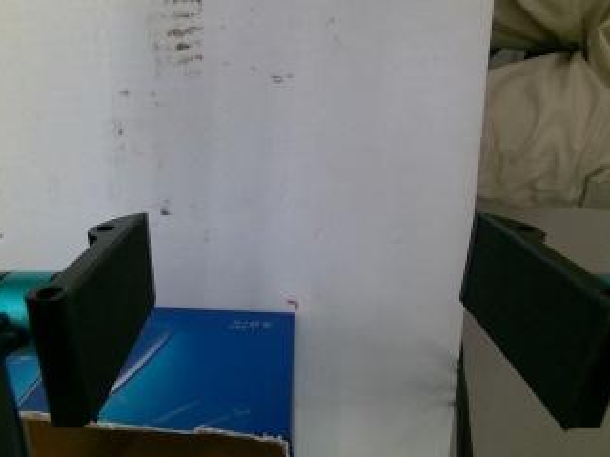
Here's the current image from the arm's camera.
Along the optical axis, the surface at (96, 56) lies beyond the surface at (265, 364) by 52mm.
Looking through the camera, the box at (203, 366) is about 264mm away.
Along the camera's viewing axis, the surface at (332, 90) is 331mm out.
